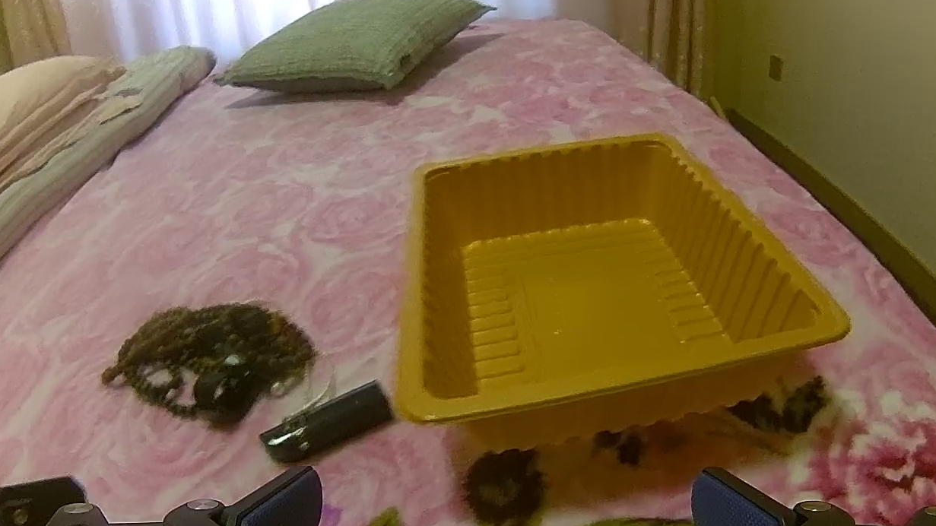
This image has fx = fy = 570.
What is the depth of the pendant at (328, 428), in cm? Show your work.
Real span ≈ 2.5 cm
Endpoints: (317, 404), (337, 447)
Span in pixels = √((337 - 317)² + (447 - 404)²) = 47 px
Depth = focal length × real span / span in pixels = 570 × 2.5 / 47 = 30.3 cm
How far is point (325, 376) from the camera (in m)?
0.335
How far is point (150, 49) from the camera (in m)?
1.567
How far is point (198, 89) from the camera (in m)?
1.131
